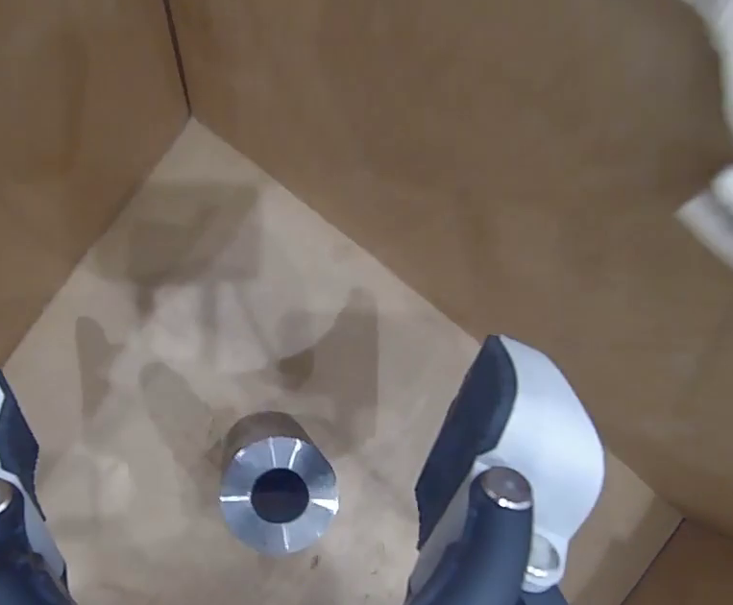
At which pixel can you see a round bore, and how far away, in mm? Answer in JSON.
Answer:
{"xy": [280, 495], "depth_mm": 145}

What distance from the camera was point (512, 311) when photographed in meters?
0.17

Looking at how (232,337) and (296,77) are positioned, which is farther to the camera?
(232,337)

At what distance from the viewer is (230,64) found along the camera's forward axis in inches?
5.38

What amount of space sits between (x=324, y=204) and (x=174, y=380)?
0.10m

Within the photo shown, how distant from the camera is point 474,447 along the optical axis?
0.09m

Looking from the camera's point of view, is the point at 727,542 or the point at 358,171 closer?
the point at 358,171

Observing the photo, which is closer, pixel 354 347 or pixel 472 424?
pixel 472 424

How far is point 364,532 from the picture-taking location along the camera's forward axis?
19.7 cm

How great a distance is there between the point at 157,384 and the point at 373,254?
10.5 centimetres

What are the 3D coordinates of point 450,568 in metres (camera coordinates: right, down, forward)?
(0.012, 0.040, 0.072)

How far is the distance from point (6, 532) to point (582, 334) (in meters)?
0.16

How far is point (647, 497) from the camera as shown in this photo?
23.7 cm

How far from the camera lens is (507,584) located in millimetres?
71

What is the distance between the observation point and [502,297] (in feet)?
0.55

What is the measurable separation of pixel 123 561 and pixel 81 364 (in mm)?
82

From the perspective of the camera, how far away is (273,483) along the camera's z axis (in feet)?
0.47

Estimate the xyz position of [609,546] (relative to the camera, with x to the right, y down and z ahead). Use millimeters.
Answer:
(108, 111, 229)
